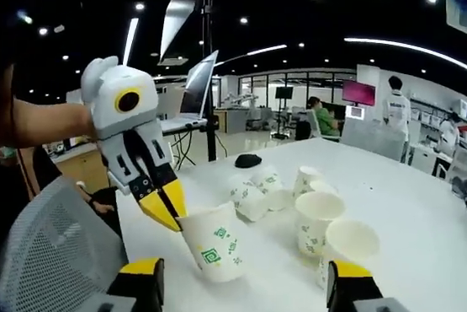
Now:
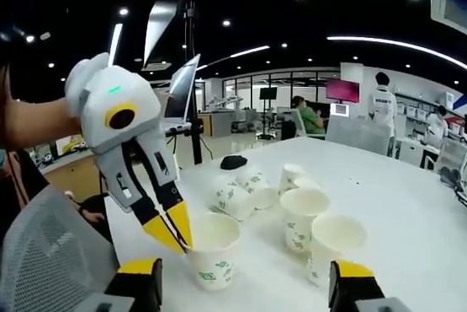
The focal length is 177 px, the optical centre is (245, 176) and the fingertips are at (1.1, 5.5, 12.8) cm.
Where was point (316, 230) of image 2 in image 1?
[330, 236]
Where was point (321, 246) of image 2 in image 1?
[334, 252]
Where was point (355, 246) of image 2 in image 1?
[368, 254]
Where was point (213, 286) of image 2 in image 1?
[219, 286]
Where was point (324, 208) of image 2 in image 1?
[339, 213]
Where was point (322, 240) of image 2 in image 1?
[336, 246]
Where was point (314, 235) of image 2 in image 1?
[328, 241]
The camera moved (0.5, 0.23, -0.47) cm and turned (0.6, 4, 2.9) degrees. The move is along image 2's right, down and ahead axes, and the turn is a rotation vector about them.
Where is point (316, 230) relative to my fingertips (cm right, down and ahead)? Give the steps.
Match in image 1: (330, 236)
Lens distortion: too large to triangulate
Depth ≈ 18.6 cm
Right of the camera ≈ 8.2 cm
Down from the camera ≈ 6.3 cm
Offset = (right, down, depth) - fingertips = (8.2, 6.3, 18.6) - (1.1, 5.5, 12.8) = (7.1, 0.8, 5.8) cm
If I closed now, would that point be between the fingertips? no
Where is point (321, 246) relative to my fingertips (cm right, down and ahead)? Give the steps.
Match in image 1: (334, 252)
Lens distortion: too large to triangulate
Depth ≈ 16.9 cm
Right of the camera ≈ 8.2 cm
Down from the camera ≈ 7.6 cm
Offset = (right, down, depth) - fingertips = (8.2, 7.6, 16.9) - (1.1, 5.5, 12.8) = (7.1, 2.1, 4.1) cm
If I closed now, would that point be between the fingertips? no
